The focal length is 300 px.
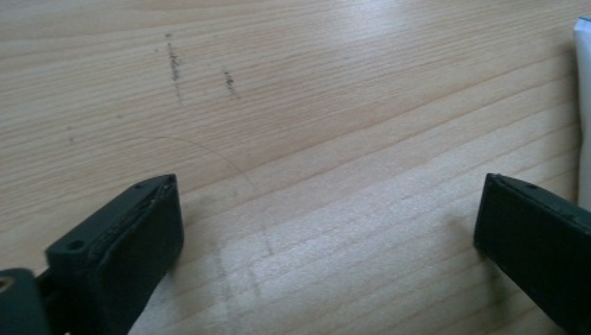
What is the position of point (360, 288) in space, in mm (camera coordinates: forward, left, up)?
(91, -20, -36)

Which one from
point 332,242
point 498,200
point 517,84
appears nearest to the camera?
point 498,200

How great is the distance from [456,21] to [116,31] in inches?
6.34

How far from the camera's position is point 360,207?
4.04 inches

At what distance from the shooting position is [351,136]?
11.5 cm

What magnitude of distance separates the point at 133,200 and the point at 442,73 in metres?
0.126

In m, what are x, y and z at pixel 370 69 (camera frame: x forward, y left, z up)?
(0.130, -0.032, 0.042)

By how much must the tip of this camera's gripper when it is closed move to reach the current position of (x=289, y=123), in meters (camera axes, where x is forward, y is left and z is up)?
(0.004, 0.012, 0.025)

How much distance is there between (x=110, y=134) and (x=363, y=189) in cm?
9.8

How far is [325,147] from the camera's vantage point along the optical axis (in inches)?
4.46

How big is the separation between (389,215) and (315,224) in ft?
0.082

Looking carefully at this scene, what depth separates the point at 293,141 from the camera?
0.375 feet

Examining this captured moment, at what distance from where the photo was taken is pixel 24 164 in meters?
0.112

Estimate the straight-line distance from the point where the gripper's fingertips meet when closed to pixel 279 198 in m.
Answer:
0.018

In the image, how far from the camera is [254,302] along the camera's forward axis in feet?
0.295

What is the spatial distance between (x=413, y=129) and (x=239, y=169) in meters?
0.068

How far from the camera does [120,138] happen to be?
11.6cm

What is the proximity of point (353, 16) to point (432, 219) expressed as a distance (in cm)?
10.2

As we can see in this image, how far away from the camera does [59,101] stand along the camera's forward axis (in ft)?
0.408

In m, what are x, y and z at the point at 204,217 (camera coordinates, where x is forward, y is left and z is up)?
(0.102, 0.031, -0.017)

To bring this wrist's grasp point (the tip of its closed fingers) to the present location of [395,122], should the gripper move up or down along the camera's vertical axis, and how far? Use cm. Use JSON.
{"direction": "up", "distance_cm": 2.5}

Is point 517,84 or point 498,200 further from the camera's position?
point 517,84

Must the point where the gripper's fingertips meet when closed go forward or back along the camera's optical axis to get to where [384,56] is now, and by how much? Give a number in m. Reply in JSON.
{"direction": "forward", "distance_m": 0.020}

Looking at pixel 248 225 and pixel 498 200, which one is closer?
pixel 498 200

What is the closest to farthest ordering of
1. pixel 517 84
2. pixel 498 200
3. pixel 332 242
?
1. pixel 498 200
2. pixel 332 242
3. pixel 517 84

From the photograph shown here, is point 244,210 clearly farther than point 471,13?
No

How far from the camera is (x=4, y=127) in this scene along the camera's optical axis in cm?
11.9
